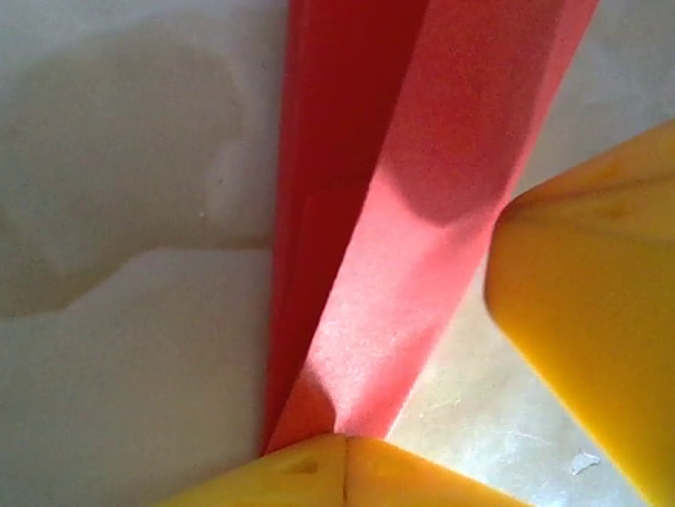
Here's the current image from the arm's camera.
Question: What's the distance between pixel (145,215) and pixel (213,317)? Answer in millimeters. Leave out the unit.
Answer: 16

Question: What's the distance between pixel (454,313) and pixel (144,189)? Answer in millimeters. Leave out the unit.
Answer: 58

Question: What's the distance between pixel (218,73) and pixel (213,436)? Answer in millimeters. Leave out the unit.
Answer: 47

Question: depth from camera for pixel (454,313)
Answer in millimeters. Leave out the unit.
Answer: 104

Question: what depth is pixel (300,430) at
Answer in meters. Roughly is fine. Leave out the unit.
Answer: 0.09

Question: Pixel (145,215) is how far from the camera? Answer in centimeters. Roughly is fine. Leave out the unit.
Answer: 7

